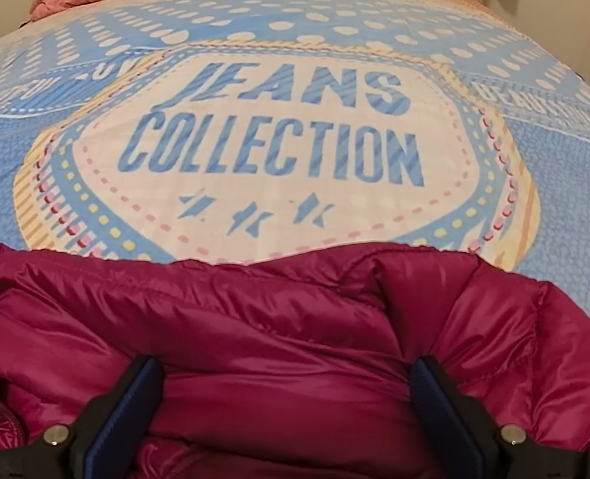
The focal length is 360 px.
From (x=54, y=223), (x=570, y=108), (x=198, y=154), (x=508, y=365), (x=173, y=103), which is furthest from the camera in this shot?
(x=570, y=108)

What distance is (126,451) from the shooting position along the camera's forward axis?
71 mm

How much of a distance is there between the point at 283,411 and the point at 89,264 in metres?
0.082

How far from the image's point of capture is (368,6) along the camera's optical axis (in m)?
0.485

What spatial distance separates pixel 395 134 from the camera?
0.666 feet

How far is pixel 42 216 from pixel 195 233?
0.092 meters

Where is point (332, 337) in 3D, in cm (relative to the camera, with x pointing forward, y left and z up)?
(10.0, -1.1, -2.8)

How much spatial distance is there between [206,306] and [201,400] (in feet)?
0.092

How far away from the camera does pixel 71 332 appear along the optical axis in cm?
10.1

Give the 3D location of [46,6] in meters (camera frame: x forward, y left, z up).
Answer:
(0.748, 0.785, 0.782)

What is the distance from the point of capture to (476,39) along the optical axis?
1.384ft

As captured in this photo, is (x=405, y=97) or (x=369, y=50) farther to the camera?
(x=369, y=50)

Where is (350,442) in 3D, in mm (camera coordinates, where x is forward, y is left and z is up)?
(84, -16, -54)

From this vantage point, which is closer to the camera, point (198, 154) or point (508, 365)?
point (508, 365)

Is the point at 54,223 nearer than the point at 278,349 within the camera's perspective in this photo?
No

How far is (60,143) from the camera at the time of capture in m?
0.193

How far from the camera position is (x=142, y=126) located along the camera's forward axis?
20.1 centimetres

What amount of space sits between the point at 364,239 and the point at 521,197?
106mm

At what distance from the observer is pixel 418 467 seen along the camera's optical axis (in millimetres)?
78

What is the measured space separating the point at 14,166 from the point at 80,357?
17.0cm

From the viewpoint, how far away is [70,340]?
0.100m

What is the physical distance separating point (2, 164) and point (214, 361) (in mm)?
220

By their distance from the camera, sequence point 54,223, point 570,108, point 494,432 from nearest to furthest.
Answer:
point 494,432, point 54,223, point 570,108
